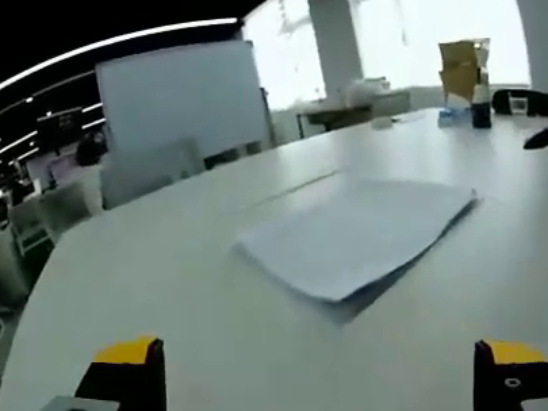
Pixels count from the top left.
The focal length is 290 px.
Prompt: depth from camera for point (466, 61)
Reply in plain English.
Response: Its depth is about 116.5 cm.

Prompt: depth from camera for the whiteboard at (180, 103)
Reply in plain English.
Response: Its depth is about 128.6 cm.

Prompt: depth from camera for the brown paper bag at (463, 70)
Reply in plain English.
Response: Its depth is about 120.4 cm.

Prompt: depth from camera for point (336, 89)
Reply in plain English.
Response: Its depth is about 318.3 cm.

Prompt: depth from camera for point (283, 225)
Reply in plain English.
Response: Its depth is about 42.7 cm.

